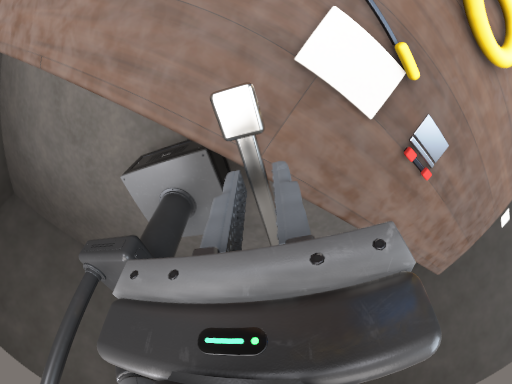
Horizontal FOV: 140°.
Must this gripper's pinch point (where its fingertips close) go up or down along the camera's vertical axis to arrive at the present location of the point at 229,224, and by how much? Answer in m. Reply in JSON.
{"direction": "down", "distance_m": 0.027}

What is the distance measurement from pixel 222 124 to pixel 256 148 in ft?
0.089

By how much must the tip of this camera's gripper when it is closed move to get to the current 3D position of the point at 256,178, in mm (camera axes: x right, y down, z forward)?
(-2, 1, -7)

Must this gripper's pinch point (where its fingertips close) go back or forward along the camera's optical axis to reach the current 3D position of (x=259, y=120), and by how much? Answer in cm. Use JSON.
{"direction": "back", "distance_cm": 3.2}

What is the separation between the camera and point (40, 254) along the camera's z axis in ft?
4.368

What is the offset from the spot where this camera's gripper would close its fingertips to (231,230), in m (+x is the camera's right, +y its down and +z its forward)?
(-0.015, 0.030, -0.050)

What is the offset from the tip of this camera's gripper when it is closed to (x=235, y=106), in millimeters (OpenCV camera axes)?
(-14, -40, -38)

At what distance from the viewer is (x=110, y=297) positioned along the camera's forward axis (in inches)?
63.30

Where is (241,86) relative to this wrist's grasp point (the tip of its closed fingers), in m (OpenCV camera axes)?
(-0.011, -0.050, -0.044)

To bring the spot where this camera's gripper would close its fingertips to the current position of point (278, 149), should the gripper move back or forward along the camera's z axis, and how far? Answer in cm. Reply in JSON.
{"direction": "forward", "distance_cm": 12.9}

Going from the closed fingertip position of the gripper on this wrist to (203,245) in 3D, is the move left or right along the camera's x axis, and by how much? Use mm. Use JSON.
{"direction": "left", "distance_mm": 27}

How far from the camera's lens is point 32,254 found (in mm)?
1255

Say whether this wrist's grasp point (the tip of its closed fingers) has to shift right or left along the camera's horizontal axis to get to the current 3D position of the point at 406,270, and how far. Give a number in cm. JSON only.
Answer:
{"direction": "right", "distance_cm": 4.3}

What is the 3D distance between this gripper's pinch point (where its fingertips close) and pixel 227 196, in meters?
0.038

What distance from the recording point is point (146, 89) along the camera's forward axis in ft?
0.761

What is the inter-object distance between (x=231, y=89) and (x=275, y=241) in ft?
0.433

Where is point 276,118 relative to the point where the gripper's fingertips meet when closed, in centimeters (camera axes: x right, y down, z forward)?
(2.4, -8.4, 10.3)

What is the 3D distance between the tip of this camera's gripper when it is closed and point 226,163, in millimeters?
959

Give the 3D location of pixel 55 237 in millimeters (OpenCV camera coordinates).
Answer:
(-2307, 523, 1582)
